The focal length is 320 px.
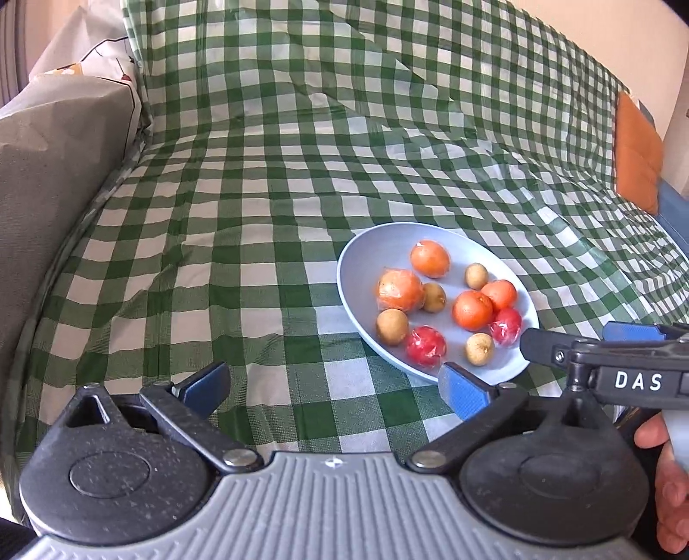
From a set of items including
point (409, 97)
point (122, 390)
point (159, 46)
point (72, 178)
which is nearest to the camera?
point (122, 390)

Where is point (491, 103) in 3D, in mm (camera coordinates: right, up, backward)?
(368, 438, -607)

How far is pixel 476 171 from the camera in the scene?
1.740 ft

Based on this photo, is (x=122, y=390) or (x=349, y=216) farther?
(x=349, y=216)

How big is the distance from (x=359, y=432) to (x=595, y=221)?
2.174ft

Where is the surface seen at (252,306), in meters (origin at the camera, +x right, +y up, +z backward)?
(-0.071, -0.016, -0.263)

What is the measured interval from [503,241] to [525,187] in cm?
21.6

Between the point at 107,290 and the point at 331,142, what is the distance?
42.7cm

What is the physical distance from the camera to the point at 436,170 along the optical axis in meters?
0.524

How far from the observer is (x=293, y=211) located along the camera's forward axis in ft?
1.212

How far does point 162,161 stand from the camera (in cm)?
41.7

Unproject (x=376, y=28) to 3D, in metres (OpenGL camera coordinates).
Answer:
(0.079, 0.515, -0.481)

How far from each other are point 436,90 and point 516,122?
0.262 m

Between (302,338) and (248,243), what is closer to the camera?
(302,338)

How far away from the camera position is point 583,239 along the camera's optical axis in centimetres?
41.9

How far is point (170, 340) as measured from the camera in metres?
0.221

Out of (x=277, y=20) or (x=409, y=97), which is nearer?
(x=277, y=20)

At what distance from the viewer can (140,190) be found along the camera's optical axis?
351 mm

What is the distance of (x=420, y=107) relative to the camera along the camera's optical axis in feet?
1.877

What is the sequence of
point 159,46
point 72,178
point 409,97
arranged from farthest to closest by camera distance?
1. point 409,97
2. point 159,46
3. point 72,178

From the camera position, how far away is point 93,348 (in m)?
0.197

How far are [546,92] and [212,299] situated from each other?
930mm

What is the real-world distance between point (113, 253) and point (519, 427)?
357 mm
